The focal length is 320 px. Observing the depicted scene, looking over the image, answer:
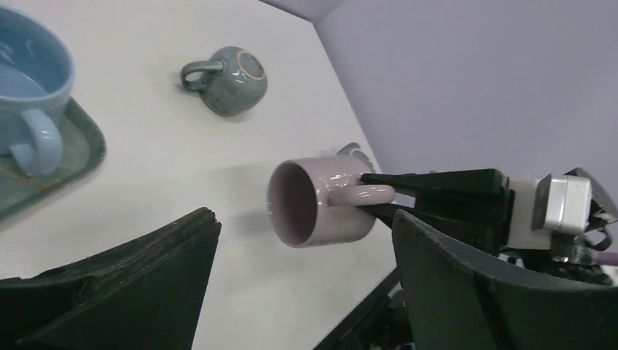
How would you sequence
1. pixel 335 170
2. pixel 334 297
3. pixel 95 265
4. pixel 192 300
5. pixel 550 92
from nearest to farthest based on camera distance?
pixel 95 265, pixel 192 300, pixel 335 170, pixel 334 297, pixel 550 92

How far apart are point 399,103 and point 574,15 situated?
38.5cm

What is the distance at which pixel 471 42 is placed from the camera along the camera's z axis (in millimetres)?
727

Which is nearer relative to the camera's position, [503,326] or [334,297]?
[503,326]

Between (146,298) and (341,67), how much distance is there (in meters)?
0.924

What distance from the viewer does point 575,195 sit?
21.9cm

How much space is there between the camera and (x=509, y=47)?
2.253ft

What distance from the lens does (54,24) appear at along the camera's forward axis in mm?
368

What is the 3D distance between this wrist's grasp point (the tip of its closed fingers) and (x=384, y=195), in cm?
15.6

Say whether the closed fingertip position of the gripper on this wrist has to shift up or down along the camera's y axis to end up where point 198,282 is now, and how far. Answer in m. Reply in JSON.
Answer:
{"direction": "down", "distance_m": 0.025}

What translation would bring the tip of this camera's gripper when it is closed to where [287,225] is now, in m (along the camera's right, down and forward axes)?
(-0.023, 0.034, 0.189)

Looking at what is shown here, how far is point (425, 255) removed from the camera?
102 millimetres

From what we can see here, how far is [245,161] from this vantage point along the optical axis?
0.505 metres

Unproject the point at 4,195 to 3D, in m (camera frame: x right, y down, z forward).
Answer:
(-0.270, 0.014, 0.273)

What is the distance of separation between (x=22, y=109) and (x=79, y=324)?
0.865ft

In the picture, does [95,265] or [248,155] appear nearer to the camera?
[95,265]

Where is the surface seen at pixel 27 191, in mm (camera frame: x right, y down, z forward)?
(-261, 12, 285)

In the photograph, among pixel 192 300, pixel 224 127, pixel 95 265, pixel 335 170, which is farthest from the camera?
pixel 224 127

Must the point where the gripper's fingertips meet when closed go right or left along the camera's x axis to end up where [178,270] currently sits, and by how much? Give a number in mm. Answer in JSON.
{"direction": "left", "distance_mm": 41}

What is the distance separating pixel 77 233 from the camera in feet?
0.997

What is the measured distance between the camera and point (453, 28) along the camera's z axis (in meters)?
0.744

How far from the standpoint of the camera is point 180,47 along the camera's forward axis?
0.499 m

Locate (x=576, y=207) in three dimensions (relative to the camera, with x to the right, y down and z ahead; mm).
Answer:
(183, 20, 217)

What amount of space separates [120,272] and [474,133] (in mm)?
809

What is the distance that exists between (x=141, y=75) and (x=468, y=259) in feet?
1.534

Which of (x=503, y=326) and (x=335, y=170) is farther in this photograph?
(x=335, y=170)

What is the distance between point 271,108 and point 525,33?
0.564 m
